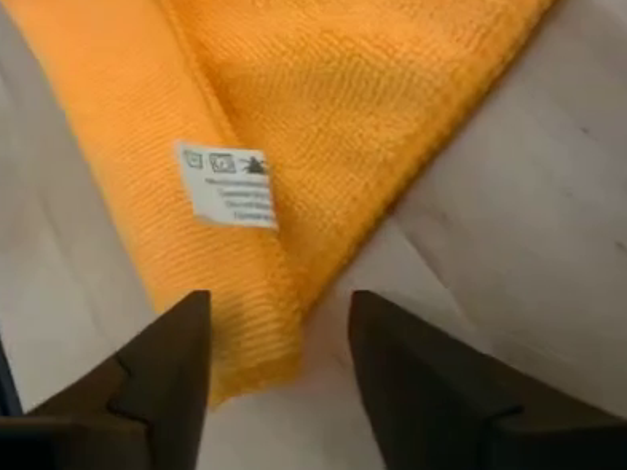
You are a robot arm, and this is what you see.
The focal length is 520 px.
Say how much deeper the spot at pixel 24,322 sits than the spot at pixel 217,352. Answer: 54 mm
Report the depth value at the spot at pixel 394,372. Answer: 87 mm
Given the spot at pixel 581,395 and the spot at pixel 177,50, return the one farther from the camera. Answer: The spot at pixel 177,50
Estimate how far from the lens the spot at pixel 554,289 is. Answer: 93 mm
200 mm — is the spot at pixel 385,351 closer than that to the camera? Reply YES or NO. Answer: YES
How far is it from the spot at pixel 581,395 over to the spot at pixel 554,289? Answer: 17 mm
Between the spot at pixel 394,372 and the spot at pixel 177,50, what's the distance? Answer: 95 mm
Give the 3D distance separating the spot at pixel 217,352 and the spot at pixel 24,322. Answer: 97 mm
